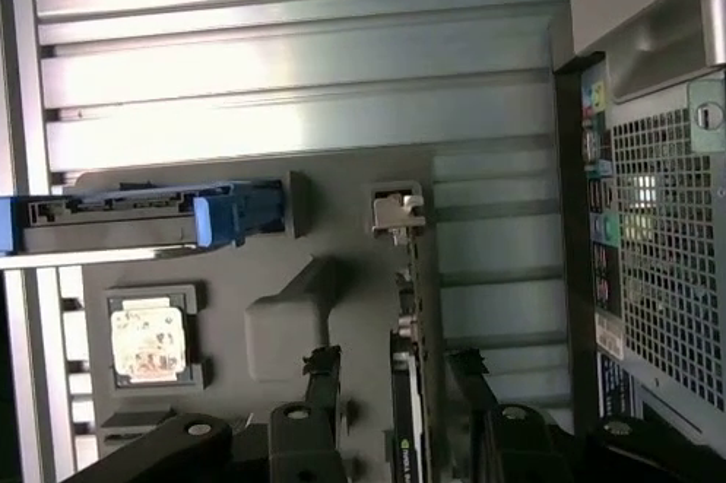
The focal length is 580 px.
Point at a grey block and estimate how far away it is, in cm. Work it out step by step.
Location: (287, 323)
Opposite edges: (246, 319), (327, 319)
Span in the image = 327 − 246 = 81 px
True span ≈ 3.0 cm
Distance = focal length × true span / span in the image = 580 × 3.0 / 81 = 21.5 cm
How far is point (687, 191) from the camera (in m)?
0.217
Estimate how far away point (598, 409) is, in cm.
33.0
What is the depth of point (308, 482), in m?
0.083
